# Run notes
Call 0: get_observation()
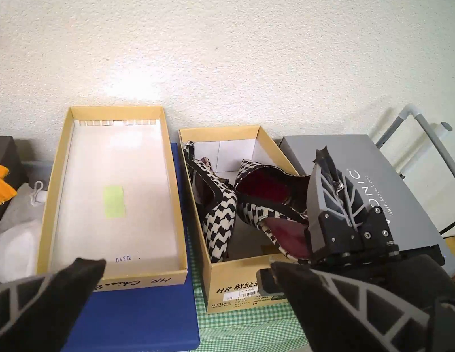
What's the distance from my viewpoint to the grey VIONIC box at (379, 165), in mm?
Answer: 473
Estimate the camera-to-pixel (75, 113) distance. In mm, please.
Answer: 403
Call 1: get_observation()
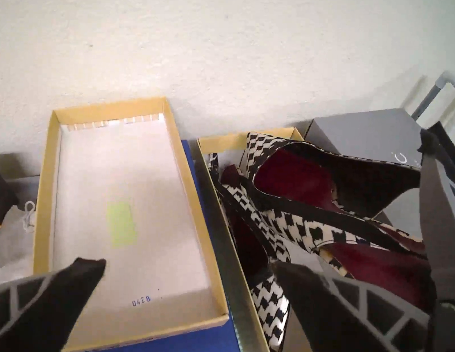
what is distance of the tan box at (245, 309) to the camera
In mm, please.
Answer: 262
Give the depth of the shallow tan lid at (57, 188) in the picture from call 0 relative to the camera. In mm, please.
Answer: 314
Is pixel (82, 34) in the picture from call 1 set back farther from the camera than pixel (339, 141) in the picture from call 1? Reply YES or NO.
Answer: NO
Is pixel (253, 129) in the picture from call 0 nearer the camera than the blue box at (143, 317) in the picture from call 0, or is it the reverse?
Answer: blue box at (143, 317) in the picture from call 0
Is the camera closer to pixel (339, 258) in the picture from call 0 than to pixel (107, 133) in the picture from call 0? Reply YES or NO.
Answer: YES
